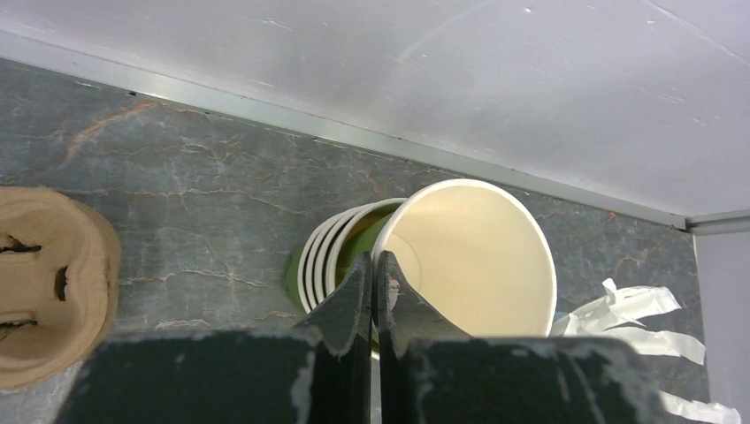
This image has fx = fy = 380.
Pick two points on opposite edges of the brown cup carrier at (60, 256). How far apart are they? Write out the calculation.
Physical size ~ 9.8 cm
Edge pixels: (60, 193), (60, 370)
Size in the image = 370 - 193 = 177 px
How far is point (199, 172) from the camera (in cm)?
32.4
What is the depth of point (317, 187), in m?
0.365
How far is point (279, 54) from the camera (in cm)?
30.0
